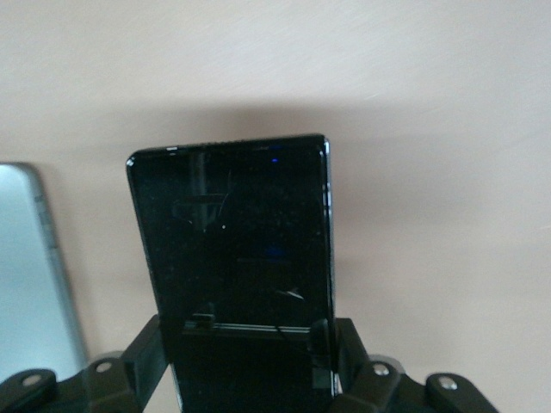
The depth of the black phone at [233, 233] is 12.0 cm.
The range from the camera to the surface at [367, 249] is 20.8 cm.
The distance of the surface at [490, 52] from the black phone at [233, 233] is about 16.1 cm.
The straight-line distance between the surface at [390, 75] and the surface at [422, 92] is 2.0 cm.
Of the surface at [490, 52] and the surface at [40, 204], the camera is farther from the surface at [40, 204].
Looking through the camera, the surface at [133, 272] is about 21.7 cm away.
